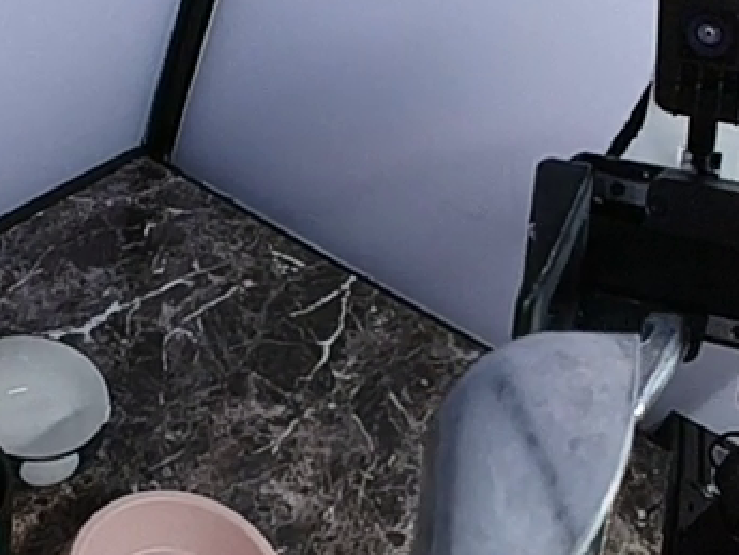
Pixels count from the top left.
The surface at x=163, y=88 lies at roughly 87.1 cm from the camera.
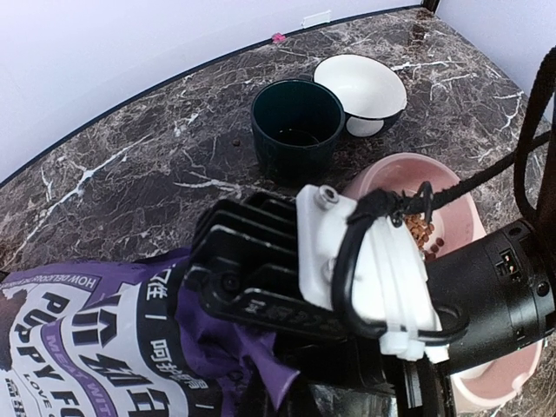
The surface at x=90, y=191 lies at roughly 33.2 cm from the camera.
